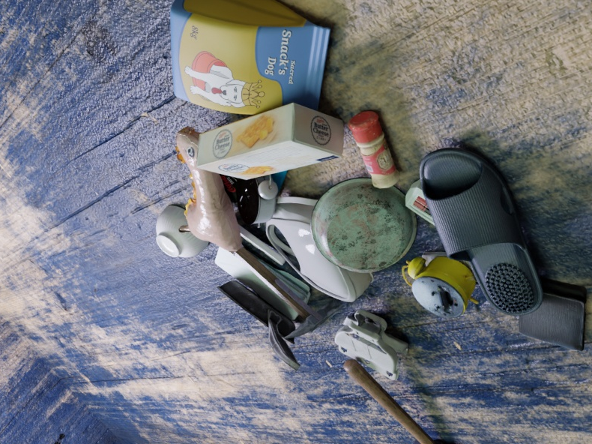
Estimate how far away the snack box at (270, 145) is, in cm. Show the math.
Opposite edges: (196, 162), (342, 122)
True size ≈ 22.2 cm
Size in the image = √((342 - 196)² + (162 - 122)²) = 151 px
Focal length ≈ 690 px
Depth = focal length × true size / size in the image = 690 × 22.2 / 151 = 101.4 cm
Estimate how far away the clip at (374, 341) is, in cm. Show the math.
Opposite edges: (343, 321), (405, 354)
True size ≈ 12.6 cm
Size in the image = √((405 - 343)² + (354 - 321)²) = 70 px
Depth = focal length × true size / size in the image = 690 × 12.6 / 70 = 124.2 cm
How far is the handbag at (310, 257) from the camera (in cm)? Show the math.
Opposite edges: (277, 198), (354, 301)
True size ≈ 21.6 cm
Size in the image = √((354 - 277)² + (301 - 198)²) = 129 px
Depth = focal length × true size / size in the image = 690 × 21.6 / 129 = 115.5 cm
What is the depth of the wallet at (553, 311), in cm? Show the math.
Opposite edges: (518, 317), (584, 331)
True size ≈ 9.4 cm
Size in the image = √((584 - 518)² + (331 - 317)²) = 67 px
Depth = focal length × true size / size in the image = 690 × 9.4 / 67 = 96.8 cm
